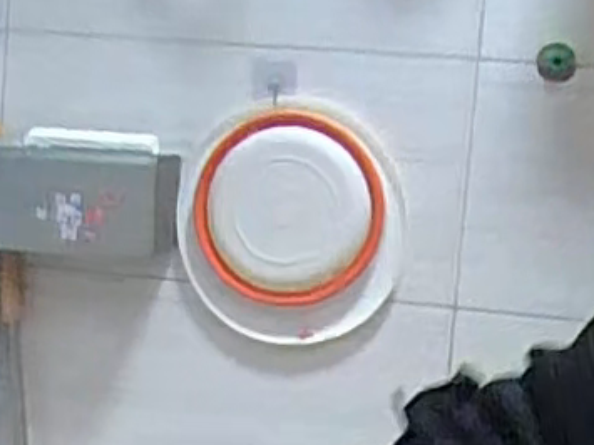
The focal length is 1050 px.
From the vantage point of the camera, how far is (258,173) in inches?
47.90

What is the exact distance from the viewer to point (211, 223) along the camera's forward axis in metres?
1.204

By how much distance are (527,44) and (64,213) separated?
2.349 ft

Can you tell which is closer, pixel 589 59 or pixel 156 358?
pixel 589 59

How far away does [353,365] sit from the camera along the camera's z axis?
1.301 m

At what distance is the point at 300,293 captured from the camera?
1.230 meters

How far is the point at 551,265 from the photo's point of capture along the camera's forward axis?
4.194 feet

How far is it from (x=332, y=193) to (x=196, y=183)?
0.156 m

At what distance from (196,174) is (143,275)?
0.149 metres

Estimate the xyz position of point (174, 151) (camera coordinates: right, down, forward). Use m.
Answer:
(-0.148, -0.086, 1.269)

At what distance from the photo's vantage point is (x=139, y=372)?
133.8 centimetres

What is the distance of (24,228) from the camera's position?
1185 millimetres

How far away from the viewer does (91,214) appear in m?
1.173

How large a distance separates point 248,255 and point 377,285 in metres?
0.155

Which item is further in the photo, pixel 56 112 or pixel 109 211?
pixel 56 112

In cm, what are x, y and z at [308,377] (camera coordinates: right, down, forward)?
(1.5, 19.2, 130.0)

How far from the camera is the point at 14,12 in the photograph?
1.373 m

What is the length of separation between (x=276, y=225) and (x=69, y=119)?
0.384 meters

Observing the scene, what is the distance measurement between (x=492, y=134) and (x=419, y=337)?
0.278 meters

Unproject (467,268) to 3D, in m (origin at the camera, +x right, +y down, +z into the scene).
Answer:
(0.201, 0.054, 1.245)
